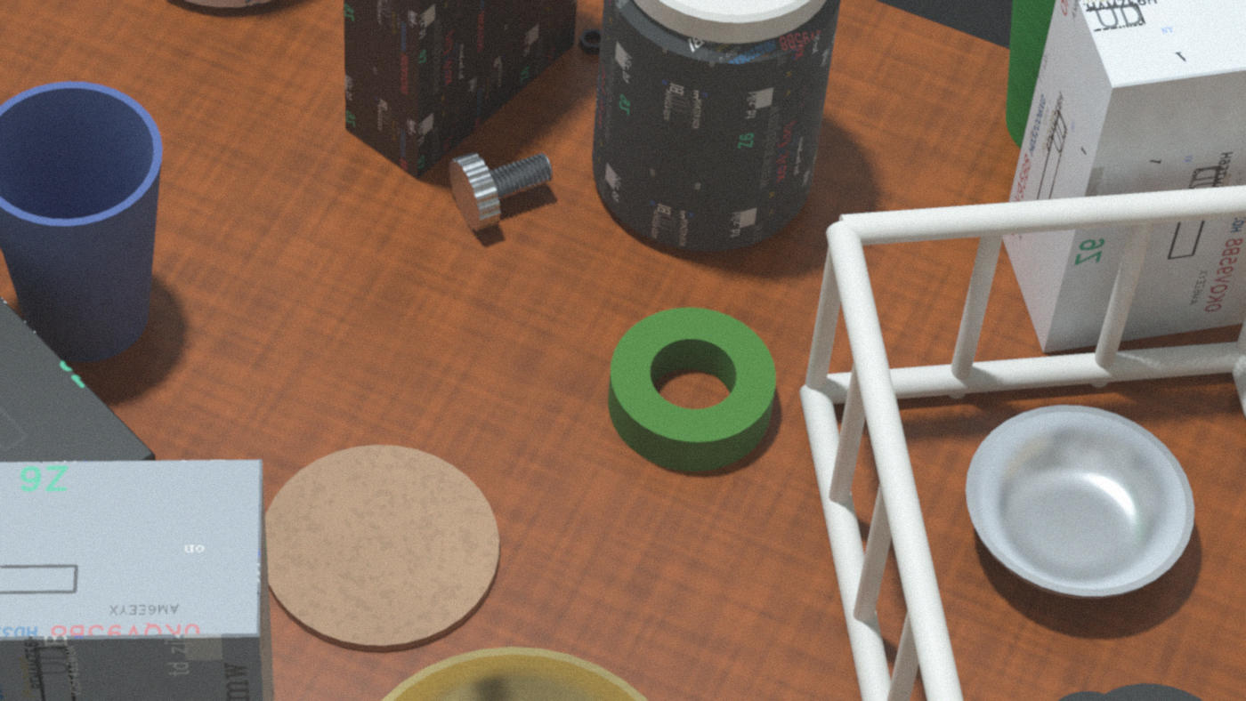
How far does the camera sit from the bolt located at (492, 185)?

Roughly 1.30 meters

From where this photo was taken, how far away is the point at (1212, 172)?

Roughly 1.23 meters

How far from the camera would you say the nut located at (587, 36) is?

Roughly 1.38 meters

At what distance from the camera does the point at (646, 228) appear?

Roughly 1.31 meters

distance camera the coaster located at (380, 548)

Roughly 1.23 meters

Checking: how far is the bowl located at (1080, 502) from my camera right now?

Roughly 1.25 meters

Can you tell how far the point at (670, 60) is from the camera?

Roughly 1.23 meters

